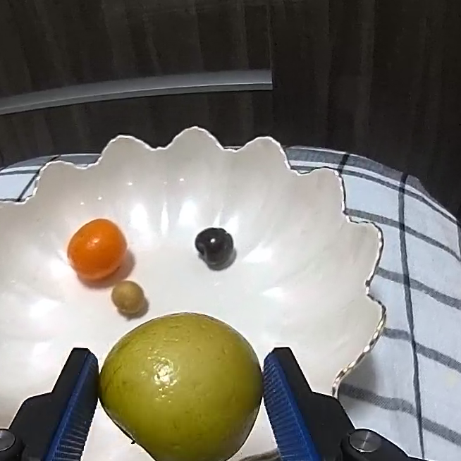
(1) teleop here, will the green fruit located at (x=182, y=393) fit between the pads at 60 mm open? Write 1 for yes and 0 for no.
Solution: 1
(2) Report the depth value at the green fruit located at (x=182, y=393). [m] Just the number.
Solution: 0.102
